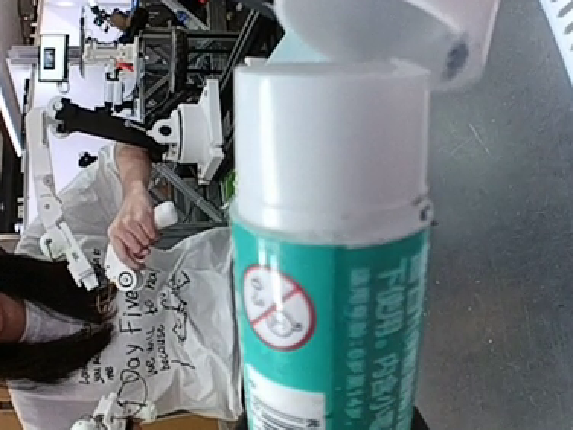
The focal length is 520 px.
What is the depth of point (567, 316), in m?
0.26
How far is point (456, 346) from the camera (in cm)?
35.1
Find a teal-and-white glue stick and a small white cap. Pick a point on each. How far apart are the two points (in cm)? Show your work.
Teal-and-white glue stick: pixel (332, 209), depth ≈ 4.9 cm
Small white cap: pixel (332, 136), depth ≈ 4.7 cm
Difference across the image ≈ 0.7 cm
Depth difference = 4.9 - 4.7 = 0.2 cm
Total distance = √(difference across the image² + depth difference²) = √(0.7² + 0.2²) = 0.7 cm
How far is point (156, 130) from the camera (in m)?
0.88
